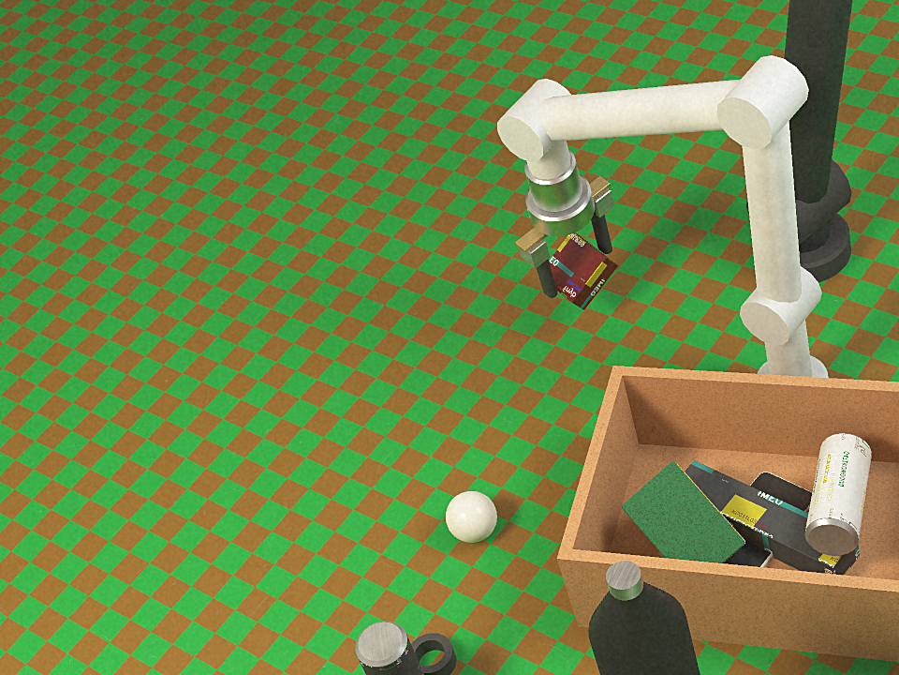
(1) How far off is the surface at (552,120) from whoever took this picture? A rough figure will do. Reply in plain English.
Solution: The surface at (552,120) sits 1.9 meters from the camera.
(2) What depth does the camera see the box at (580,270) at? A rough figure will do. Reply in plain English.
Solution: The box at (580,270) is at a depth of 2.1 meters.
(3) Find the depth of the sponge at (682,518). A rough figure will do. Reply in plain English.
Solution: Measured from the camera, the sponge at (682,518) is 1.8 meters away.
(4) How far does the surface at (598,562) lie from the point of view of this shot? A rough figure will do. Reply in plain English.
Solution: The depth of the surface at (598,562) is 1.8 meters.
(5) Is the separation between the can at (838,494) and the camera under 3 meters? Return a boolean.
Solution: true
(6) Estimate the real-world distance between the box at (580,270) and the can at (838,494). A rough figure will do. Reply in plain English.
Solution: Measured in 3D, the distance from the box at (580,270) to the can at (838,494) is 0.4 meters.
